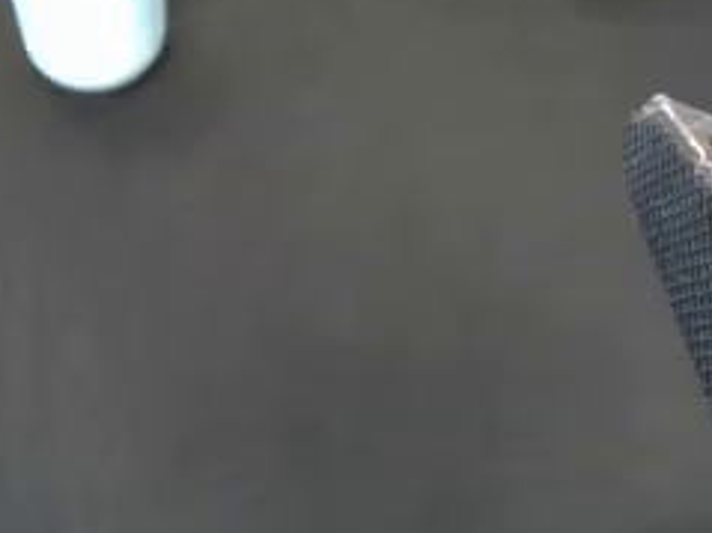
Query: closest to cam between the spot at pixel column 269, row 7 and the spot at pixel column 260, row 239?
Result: the spot at pixel column 260, row 239
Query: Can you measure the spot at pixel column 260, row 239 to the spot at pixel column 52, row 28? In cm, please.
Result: 12.5 centimetres
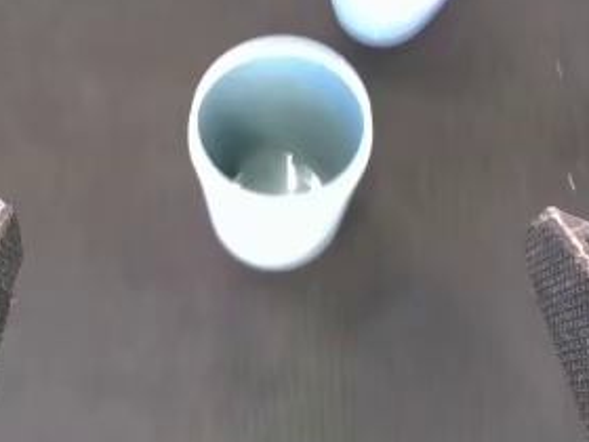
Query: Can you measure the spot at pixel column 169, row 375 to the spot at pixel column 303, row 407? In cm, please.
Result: 6.8 centimetres
